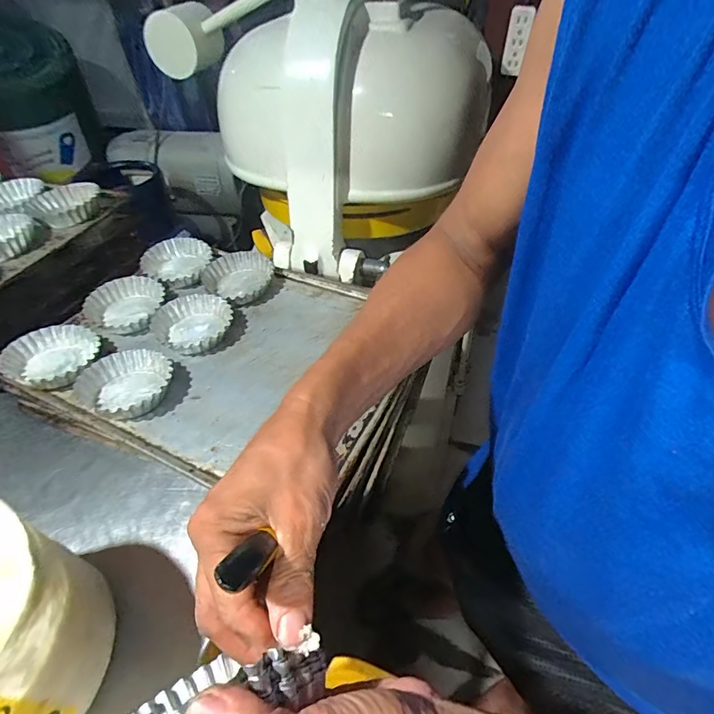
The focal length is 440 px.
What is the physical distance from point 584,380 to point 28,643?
1.240 ft

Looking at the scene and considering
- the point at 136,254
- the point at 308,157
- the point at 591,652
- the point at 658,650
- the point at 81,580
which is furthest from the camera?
the point at 308,157

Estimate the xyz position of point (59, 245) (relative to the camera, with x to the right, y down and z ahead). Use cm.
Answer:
(-41.9, -15.7, 61.6)

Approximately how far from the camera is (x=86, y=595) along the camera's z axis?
1.160 ft

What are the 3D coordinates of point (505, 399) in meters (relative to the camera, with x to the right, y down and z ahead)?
(0.128, 0.037, 0.376)

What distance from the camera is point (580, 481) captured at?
0.896 ft

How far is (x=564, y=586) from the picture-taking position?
0.999ft

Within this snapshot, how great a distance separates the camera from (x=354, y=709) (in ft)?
0.632

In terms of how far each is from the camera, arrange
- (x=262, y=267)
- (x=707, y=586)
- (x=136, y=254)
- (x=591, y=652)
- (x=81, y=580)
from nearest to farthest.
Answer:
1. (x=707, y=586)
2. (x=591, y=652)
3. (x=81, y=580)
4. (x=262, y=267)
5. (x=136, y=254)

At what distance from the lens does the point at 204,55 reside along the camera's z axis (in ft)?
2.870

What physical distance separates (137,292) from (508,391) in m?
0.543

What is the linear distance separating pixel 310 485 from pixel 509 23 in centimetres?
98.4

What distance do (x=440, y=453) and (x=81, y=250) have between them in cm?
112.7

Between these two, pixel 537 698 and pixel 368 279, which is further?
pixel 368 279

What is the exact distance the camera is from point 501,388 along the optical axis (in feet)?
1.274

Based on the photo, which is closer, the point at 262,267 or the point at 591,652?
the point at 591,652

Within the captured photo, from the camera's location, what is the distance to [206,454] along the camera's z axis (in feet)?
1.483

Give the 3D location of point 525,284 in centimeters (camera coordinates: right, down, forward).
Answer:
(12.0, -5.1, 31.0)

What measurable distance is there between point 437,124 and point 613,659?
35.82 inches

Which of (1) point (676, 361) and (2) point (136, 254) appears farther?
(2) point (136, 254)

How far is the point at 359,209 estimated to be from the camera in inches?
28.64

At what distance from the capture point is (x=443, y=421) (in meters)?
1.440

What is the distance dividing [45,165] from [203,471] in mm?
1588
